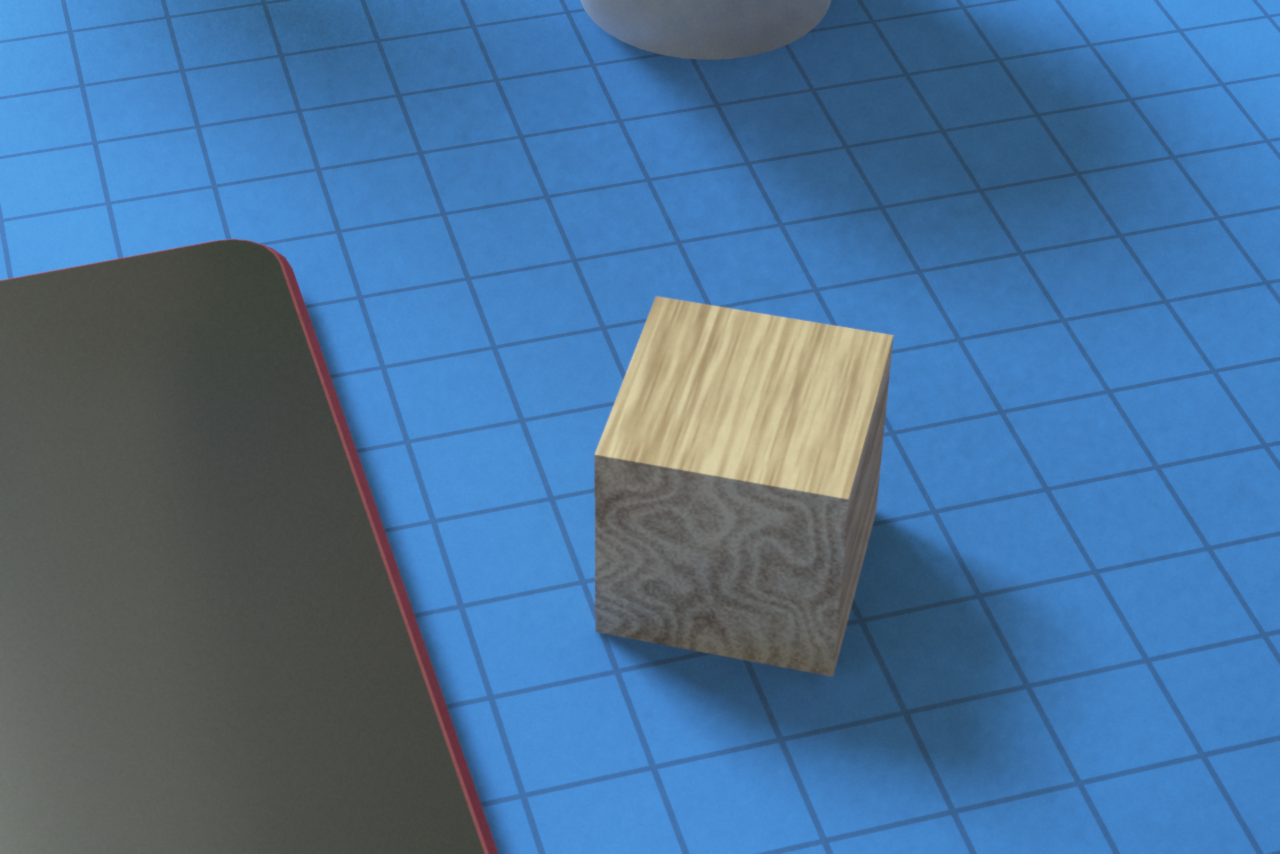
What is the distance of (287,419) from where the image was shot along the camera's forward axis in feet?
1.286

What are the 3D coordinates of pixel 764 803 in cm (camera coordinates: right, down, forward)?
(1.7, 5.1, 34.8)

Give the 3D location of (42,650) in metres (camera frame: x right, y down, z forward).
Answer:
(-0.083, 0.031, 0.356)

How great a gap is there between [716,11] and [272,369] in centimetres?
12.0

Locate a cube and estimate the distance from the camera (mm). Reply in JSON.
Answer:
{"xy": [740, 484], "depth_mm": 345}

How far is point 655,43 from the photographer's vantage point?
0.479m

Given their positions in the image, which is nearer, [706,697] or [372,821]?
[372,821]

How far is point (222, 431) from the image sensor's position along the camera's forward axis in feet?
1.279

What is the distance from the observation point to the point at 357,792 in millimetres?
338

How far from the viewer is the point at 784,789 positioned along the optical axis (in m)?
0.350

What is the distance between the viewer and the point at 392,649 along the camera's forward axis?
35.7 cm

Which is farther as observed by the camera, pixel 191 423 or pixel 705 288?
pixel 705 288

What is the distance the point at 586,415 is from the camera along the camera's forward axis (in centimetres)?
40.6

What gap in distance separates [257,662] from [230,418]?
51 millimetres

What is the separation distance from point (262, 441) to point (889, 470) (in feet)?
0.315

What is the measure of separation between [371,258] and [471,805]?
5.00 inches

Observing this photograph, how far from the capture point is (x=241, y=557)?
37.0 cm

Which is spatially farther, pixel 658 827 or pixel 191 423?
pixel 191 423
